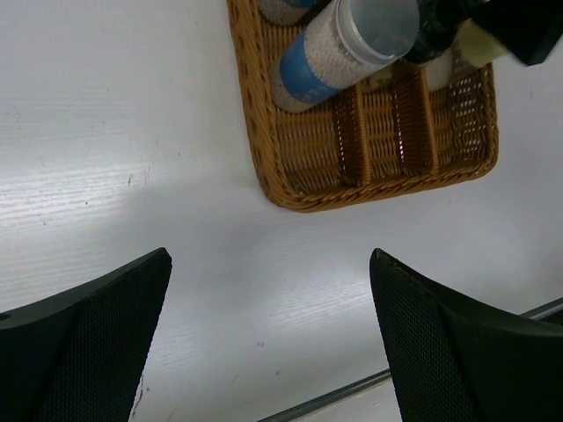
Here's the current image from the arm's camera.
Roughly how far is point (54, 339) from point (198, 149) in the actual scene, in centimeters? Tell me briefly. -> The 3D distance between point (54, 339) and point (198, 149) comes to 27.6 centimeters.
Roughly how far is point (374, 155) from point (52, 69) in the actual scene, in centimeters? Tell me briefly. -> The 3D distance between point (374, 155) and point (52, 69) comes to 32.6 centimeters.
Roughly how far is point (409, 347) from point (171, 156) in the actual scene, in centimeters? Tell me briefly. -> The 3D distance between point (409, 347) and point (171, 156) comes to 28.0 centimeters.
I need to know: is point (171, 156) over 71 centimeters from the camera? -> no
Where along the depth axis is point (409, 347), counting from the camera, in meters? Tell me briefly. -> The distance from the camera to point (409, 347) is 0.100 meters.
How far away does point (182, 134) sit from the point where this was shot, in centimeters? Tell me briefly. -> Point (182, 134) is at a depth of 32.7 centimeters.
